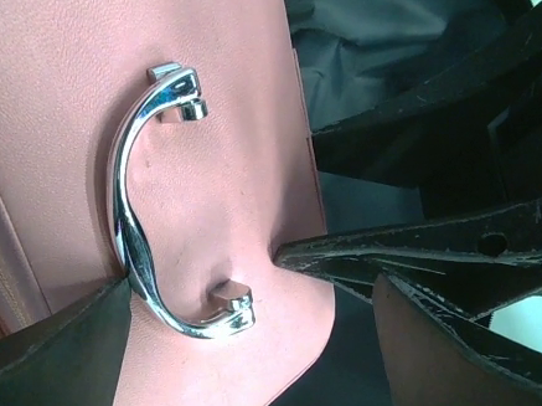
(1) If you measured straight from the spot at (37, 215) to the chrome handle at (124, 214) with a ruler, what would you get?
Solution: 23 millimeters
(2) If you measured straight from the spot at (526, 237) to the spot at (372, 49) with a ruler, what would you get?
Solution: 254 millimeters
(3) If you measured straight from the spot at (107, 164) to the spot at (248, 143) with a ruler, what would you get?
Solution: 57 millimeters
